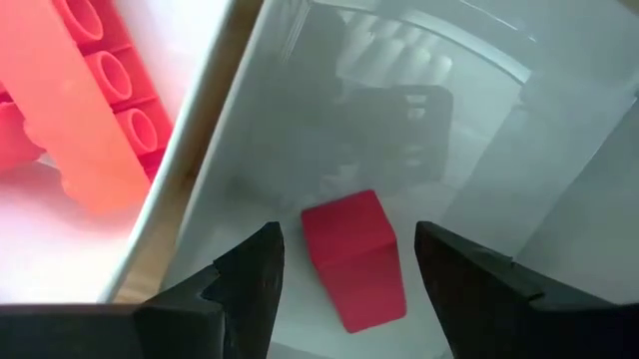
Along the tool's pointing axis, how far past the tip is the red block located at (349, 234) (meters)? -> 0.009
